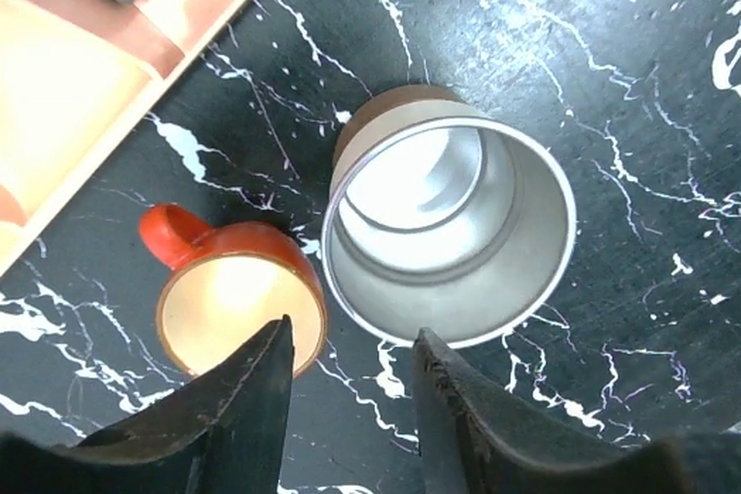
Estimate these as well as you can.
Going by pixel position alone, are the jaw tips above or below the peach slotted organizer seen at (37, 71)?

below

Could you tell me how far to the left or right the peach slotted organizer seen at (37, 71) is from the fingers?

10.9 cm left

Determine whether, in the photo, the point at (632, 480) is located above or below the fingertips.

below

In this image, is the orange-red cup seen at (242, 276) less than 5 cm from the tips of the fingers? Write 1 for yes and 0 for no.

0

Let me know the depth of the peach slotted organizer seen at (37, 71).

about 19.0 cm

